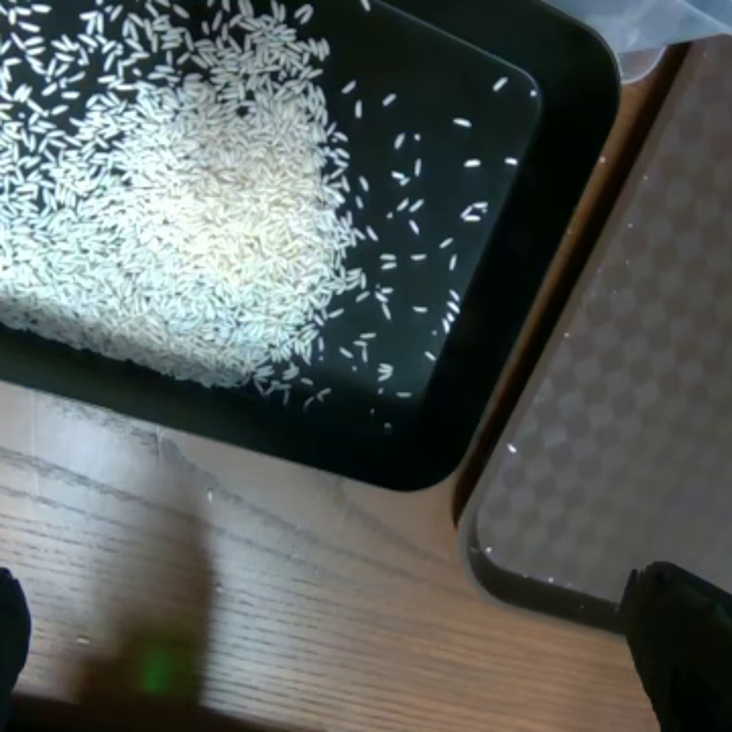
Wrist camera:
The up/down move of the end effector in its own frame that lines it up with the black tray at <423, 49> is 70mm up.
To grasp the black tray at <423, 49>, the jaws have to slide right.
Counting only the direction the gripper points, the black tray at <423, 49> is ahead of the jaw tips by 217mm.
